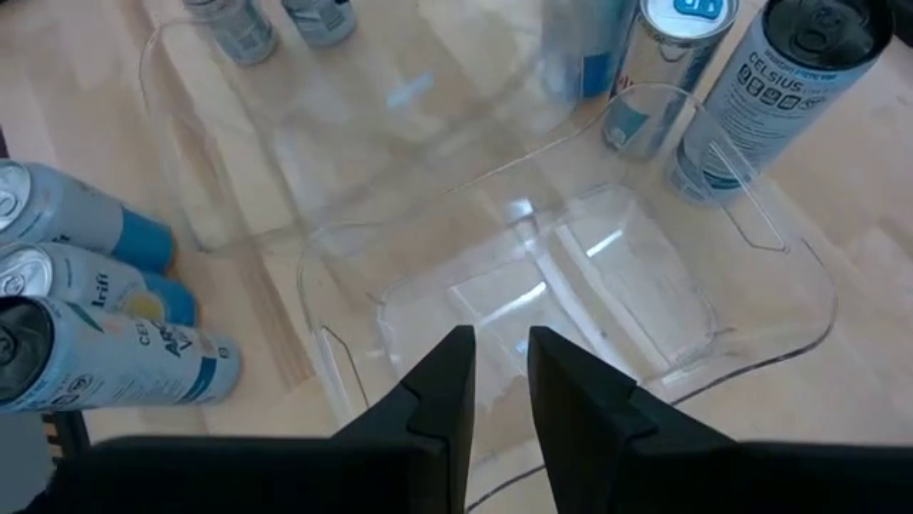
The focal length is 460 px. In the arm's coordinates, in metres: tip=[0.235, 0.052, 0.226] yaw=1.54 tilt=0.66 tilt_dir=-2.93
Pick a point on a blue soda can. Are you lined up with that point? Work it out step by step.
Blue soda can: at (54, 209)
Spot straight below the gripper: (532, 375)
Gap right in the image: about -0.295 m
Gap up in the image: about 0.100 m
Image right, in the arm's axes = (cos(yaw), sin(yaw)) = (cos(1.54), sin(1.54)) = (0.031, 1.000)
Image up, in the arm's axes = (-sin(yaw), cos(yaw)) = (-1.000, 0.031)
Move = gap right * image right + gap up * image up = -0.295 * (0.031, 1.000) + 0.100 * (-1.000, 0.031) = (-0.109, -0.292) m
New position = tip + move = (0.235, 0.052) + (-0.109, -0.292) = (0.126, -0.240) m
Length of the move = sqrt((-0.109)^2 + (-0.292)^2) = 0.312 m
Lined up (within 0.02 m)? 0.312 >= 0.02, so no
